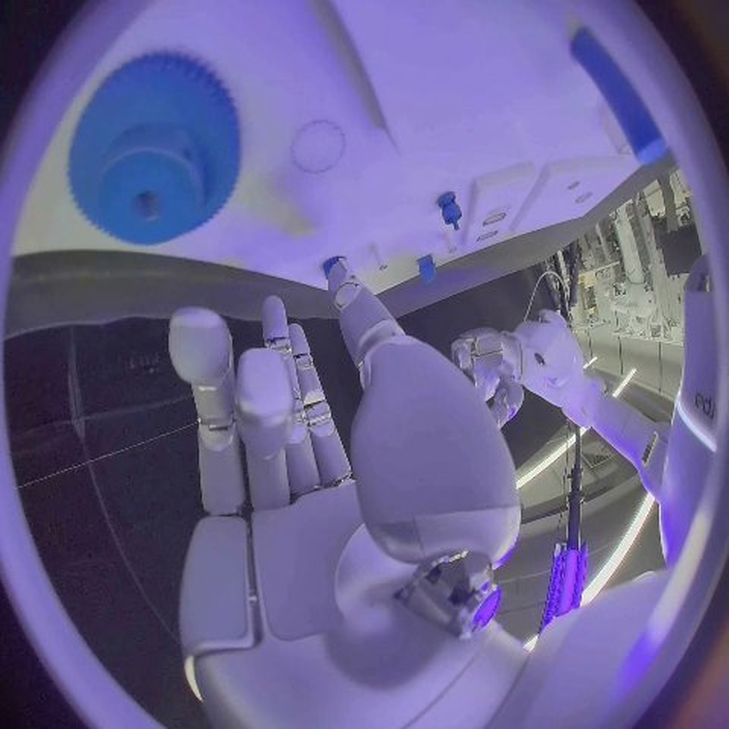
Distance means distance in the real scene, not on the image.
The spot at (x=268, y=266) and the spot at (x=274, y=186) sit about 7 centimetres from each other.
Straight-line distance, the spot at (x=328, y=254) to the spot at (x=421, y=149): 10 centimetres.
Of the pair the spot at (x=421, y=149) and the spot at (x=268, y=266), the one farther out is the spot at (x=268, y=266).
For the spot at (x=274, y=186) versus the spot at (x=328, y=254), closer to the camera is the spot at (x=274, y=186).
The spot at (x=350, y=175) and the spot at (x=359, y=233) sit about 6 centimetres from each other.
